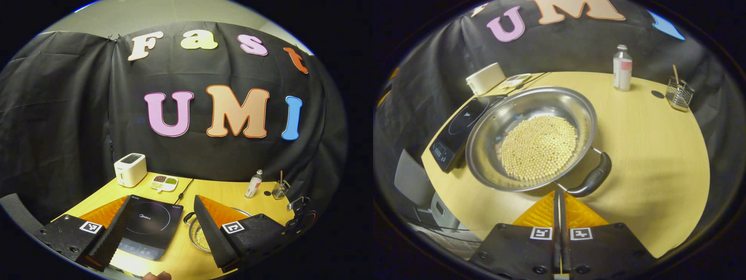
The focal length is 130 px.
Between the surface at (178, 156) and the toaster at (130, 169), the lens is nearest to the toaster at (130, 169).
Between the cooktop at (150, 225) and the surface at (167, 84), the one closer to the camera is the cooktop at (150, 225).
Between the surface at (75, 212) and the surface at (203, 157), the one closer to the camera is the surface at (75, 212).
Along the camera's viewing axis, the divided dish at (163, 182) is 71.0 cm out.
